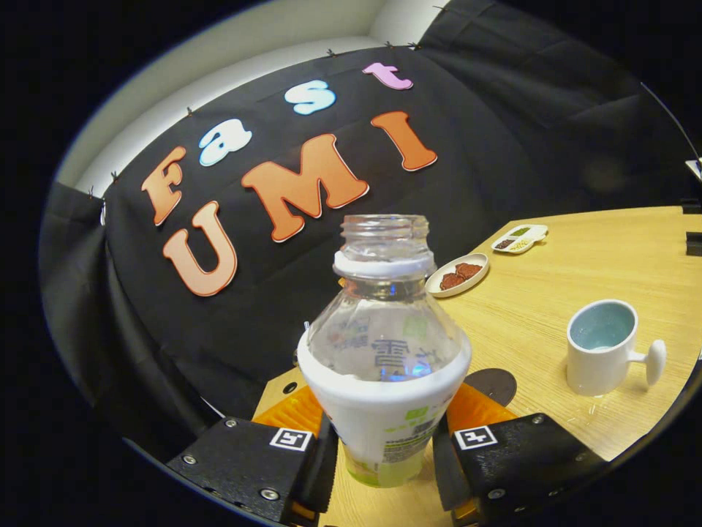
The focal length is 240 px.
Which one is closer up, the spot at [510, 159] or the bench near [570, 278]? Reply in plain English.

It looks like the bench near [570, 278] is nearer.

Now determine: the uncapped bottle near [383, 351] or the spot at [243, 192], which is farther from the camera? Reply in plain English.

The spot at [243, 192] is the more distant one.

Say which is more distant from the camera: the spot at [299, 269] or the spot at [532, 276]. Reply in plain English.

The spot at [299, 269] sits farther back.

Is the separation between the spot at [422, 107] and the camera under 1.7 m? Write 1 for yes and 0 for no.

1

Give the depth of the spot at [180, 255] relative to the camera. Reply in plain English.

Roughly 0.665 m from the viewpoint.

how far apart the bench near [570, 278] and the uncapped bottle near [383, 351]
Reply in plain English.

Around 0.473 m, point to point.

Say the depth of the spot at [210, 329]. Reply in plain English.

About 0.680 m.

